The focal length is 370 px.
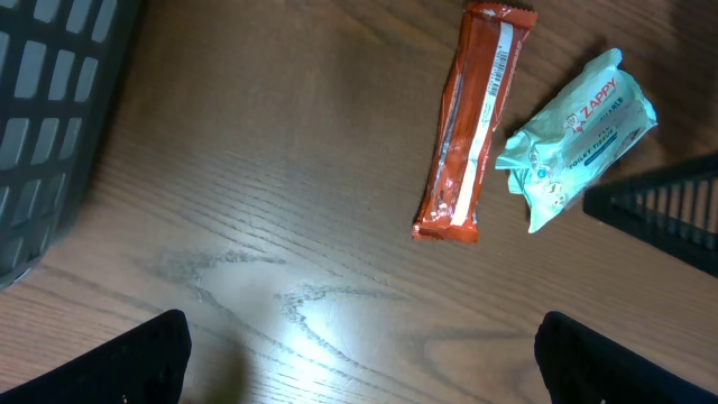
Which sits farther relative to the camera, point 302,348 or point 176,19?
point 302,348

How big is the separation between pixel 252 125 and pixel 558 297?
29.1 cm

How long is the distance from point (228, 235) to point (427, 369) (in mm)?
206

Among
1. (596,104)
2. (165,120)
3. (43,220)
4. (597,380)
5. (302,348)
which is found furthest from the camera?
(302,348)

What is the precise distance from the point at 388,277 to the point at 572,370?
22.3cm

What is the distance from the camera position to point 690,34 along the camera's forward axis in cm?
27.9

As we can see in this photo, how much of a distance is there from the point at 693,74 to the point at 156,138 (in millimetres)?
418

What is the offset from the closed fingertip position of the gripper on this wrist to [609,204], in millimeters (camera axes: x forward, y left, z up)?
(98, -134, 33)

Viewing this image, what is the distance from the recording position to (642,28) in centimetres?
27.6

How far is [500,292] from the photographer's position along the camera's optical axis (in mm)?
309

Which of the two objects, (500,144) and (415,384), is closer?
(500,144)

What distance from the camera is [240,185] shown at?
0.28 meters

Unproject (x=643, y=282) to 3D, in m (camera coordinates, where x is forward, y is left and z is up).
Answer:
(0.316, -0.247, -0.070)

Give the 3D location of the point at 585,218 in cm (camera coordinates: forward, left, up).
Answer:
(30.2, -18.6, -1.3)

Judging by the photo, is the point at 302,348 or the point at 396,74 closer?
the point at 396,74

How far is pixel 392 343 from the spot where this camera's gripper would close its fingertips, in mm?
235

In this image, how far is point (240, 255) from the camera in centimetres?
28.9

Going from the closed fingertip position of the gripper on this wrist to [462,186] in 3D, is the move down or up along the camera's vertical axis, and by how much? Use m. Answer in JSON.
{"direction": "up", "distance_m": 0.045}

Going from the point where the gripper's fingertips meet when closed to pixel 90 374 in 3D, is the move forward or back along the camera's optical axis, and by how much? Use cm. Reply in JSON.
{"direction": "back", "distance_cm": 3.1}

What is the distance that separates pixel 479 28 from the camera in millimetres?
253

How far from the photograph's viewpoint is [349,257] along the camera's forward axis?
295 mm

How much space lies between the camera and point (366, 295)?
302 millimetres

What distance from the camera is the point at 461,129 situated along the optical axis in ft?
0.85

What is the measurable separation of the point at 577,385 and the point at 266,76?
0.839 feet

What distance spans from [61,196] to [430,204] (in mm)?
249

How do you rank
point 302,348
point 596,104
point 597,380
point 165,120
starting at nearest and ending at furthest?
point 597,380
point 596,104
point 165,120
point 302,348

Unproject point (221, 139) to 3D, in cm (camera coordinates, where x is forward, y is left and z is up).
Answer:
(27.1, 10.5, 4.7)
